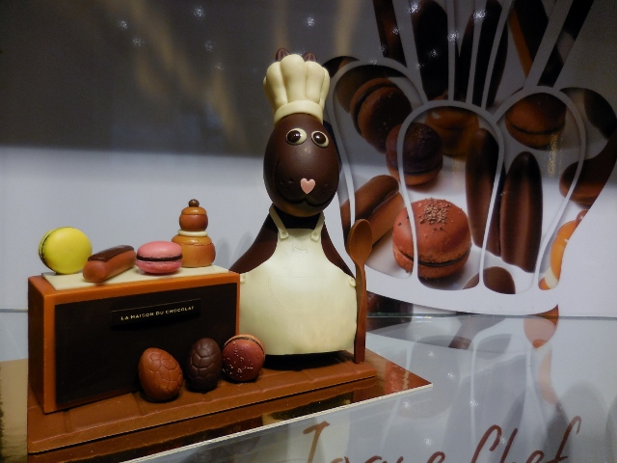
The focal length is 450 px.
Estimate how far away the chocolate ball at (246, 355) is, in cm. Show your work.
Opposite edges: (243, 334), (243, 382)
Actual size ≈ 4.5 cm
Apparent size = 382 - 334 = 48 px
Depth = focal length × actual size / apparent size = 450 × 4.5 / 48 = 42.2 cm
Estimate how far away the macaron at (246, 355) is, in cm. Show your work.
Opposite edges: (243, 334), (243, 382)
Actual size ≈ 4.5 cm
Apparent size = 382 - 334 = 48 px
Depth = focal length × actual size / apparent size = 450 × 4.5 / 48 = 42.2 cm
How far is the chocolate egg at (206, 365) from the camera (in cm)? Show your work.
Opposite edges: (203, 337), (203, 392)
Actual size ≈ 4.8 cm
Apparent size = 392 - 337 = 55 px
Depth = focal length × actual size / apparent size = 450 × 4.8 / 55 = 39.3 cm
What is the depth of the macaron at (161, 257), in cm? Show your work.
Opposite edges: (136, 257), (182, 257)
Actual size ≈ 4.4 cm
Apparent size = 182 - 136 = 46 px
Depth = focal length × actual size / apparent size = 450 × 4.4 / 46 = 43.0 cm
